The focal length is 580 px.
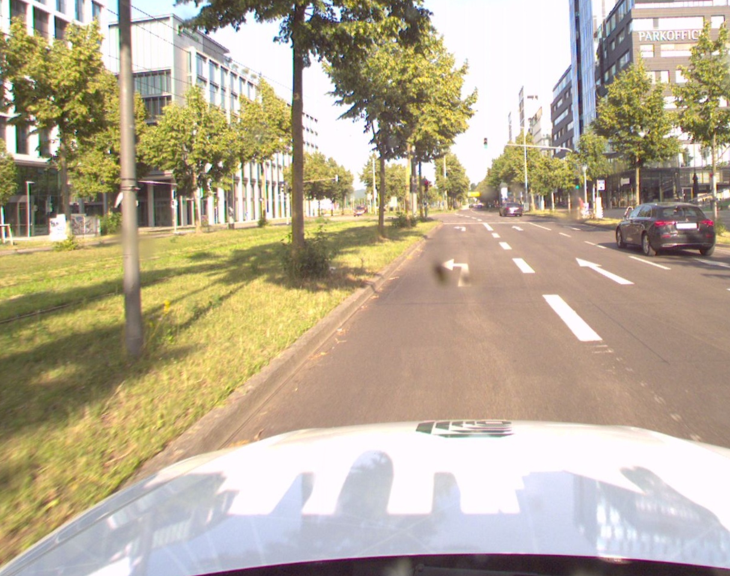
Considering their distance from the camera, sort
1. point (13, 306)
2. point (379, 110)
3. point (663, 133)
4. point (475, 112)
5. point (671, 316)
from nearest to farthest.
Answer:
point (671, 316) → point (13, 306) → point (379, 110) → point (663, 133) → point (475, 112)

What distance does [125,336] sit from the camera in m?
6.81

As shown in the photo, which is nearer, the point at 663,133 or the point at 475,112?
the point at 663,133

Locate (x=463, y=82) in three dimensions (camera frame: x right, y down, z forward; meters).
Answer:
(5.26, -10.67, 29.22)

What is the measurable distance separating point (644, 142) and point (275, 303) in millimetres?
25020

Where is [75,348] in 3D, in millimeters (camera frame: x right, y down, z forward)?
(-2786, 539, 6461)

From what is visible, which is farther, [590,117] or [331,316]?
[590,117]

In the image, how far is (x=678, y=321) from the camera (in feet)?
22.3

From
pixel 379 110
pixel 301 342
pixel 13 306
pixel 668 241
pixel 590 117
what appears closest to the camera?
pixel 301 342

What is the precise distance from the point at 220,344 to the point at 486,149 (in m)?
39.0

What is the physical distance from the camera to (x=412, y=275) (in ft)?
39.3

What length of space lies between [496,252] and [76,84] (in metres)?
15.0

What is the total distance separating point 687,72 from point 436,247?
10.5 metres

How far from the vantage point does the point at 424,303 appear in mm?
8897

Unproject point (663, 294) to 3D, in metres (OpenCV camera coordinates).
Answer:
(4.74, 0.12, 8.73)

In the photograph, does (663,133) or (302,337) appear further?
(663,133)

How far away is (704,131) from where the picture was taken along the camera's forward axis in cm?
1899

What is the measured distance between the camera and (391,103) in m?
18.3

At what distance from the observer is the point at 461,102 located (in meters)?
29.5

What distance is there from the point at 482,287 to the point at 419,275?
2108 millimetres

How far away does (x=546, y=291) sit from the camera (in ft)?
31.1

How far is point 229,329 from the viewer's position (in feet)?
22.6

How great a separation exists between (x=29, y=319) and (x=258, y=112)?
106 feet
